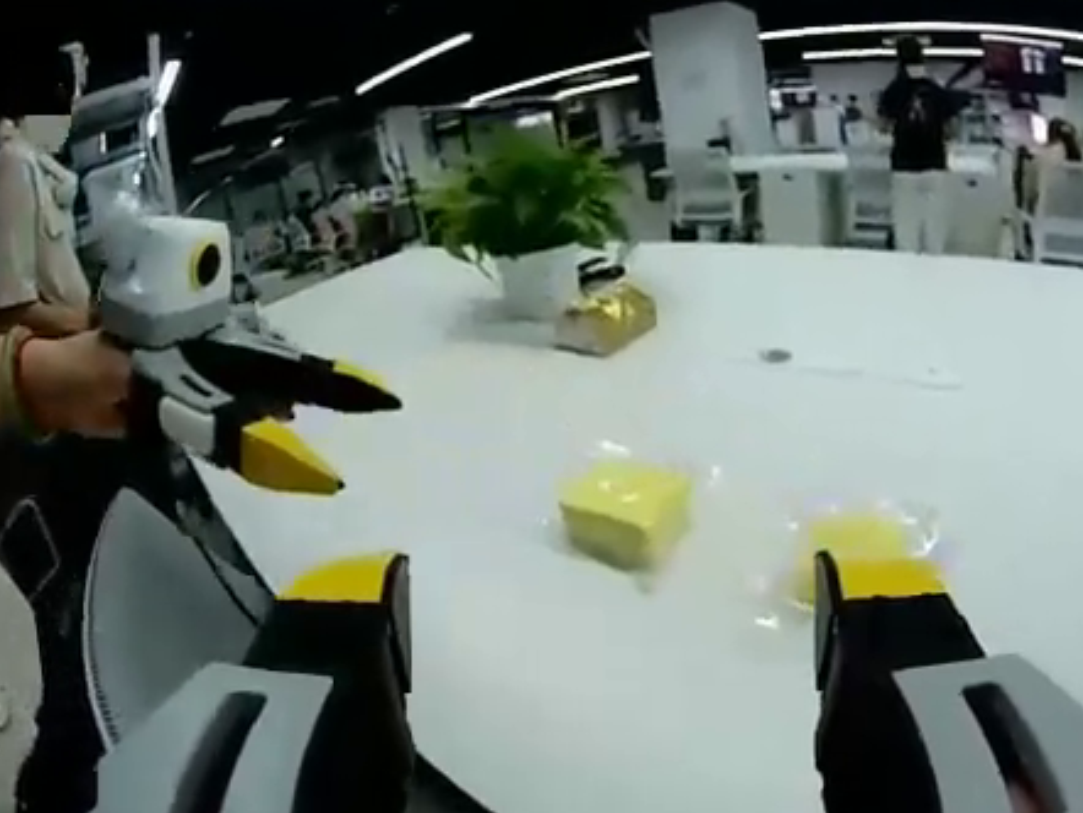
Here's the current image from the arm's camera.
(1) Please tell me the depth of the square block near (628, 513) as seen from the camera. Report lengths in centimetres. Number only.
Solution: 37.5
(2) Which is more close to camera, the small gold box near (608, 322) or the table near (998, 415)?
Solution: table
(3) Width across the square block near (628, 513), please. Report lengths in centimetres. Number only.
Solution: 10.4
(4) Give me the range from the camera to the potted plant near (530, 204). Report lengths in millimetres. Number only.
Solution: 829
